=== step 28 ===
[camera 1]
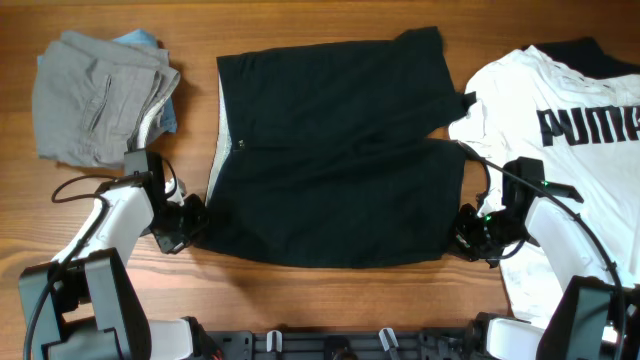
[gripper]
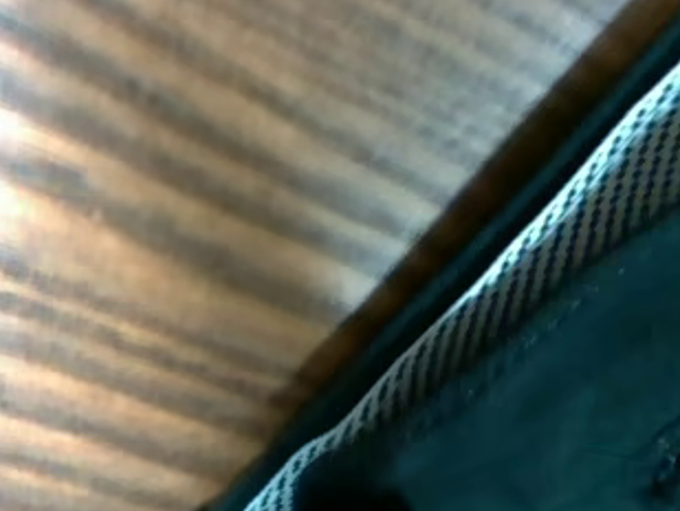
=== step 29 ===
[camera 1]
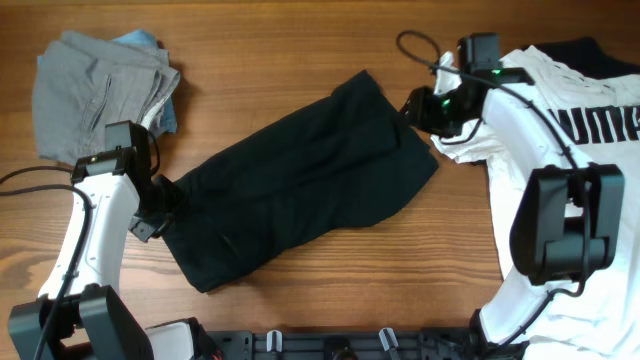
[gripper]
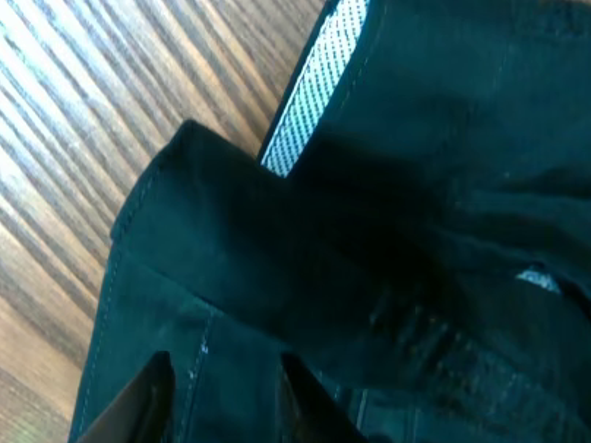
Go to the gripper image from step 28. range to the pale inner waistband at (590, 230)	3.1 inches.
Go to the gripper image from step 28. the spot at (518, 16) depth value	2.6 inches.
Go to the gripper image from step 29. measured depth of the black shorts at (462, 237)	6.1 inches.
